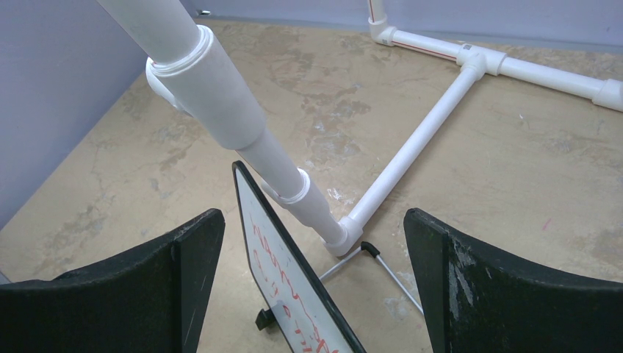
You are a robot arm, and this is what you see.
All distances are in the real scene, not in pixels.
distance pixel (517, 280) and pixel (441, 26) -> Close to 63.8 cm.
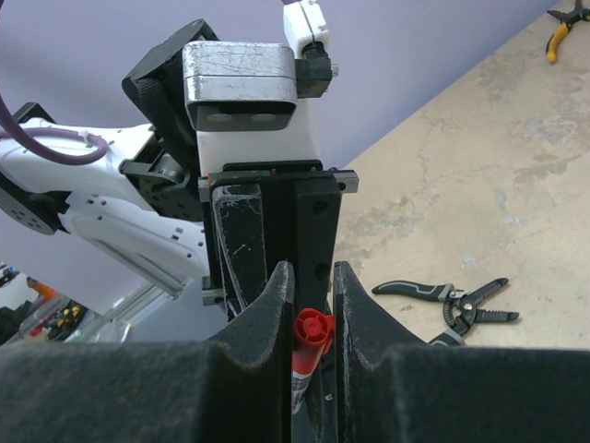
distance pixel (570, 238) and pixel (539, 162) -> Close to 12.0 cm.
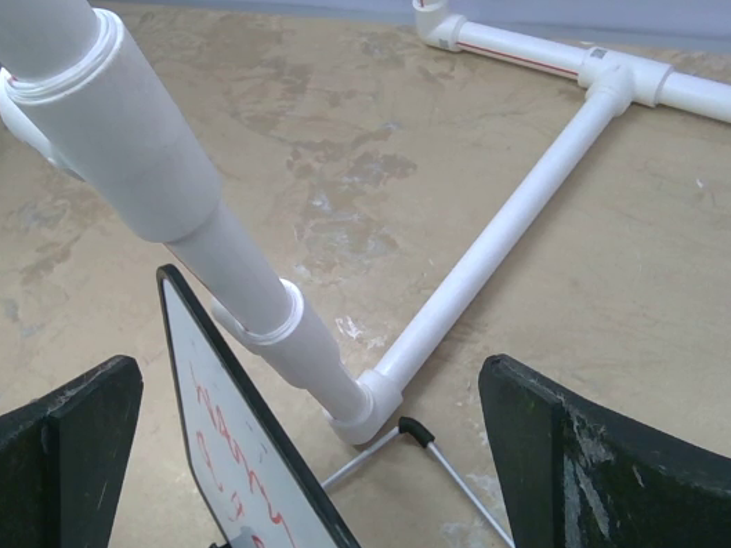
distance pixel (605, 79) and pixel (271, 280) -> Close to 38.7 cm.
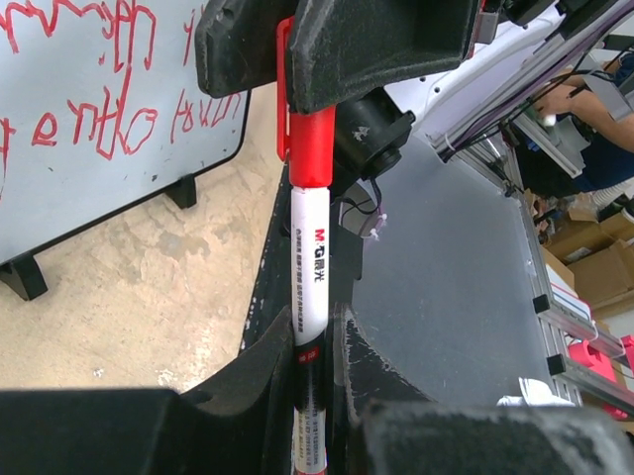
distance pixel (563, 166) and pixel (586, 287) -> Close to 133.6 cm.
